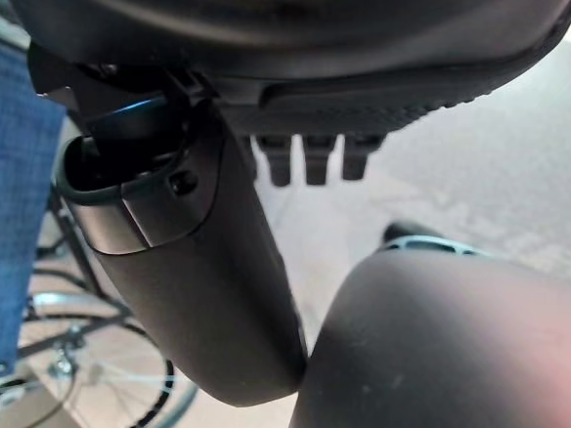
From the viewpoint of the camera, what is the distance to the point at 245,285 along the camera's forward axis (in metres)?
0.067

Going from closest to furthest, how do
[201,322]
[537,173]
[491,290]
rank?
[201,322], [491,290], [537,173]

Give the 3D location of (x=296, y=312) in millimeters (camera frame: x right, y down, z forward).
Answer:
(3, 30, 88)

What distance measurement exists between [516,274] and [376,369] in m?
0.072

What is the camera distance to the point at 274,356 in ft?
0.261

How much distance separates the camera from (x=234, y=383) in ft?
0.267

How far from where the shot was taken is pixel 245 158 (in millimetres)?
68

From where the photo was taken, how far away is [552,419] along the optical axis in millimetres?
63

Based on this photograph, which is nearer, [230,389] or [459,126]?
[230,389]

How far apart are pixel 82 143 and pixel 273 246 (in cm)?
4.7

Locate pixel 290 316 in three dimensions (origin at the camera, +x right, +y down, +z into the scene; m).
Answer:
(0.002, 0.029, 0.083)

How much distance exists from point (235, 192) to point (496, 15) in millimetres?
52

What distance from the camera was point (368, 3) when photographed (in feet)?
0.138

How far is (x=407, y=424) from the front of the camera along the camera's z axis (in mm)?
89

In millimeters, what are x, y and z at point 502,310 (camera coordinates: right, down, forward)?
(67, 30, 91)

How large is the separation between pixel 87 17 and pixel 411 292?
0.339 feet

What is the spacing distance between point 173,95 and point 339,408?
0.082 metres

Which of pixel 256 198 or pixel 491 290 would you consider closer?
pixel 256 198

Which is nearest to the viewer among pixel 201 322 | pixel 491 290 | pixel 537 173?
pixel 201 322

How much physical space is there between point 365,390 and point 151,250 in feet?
0.202

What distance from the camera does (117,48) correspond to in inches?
1.81

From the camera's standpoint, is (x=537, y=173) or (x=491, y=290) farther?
(x=537, y=173)

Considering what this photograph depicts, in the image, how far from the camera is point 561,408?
65 millimetres
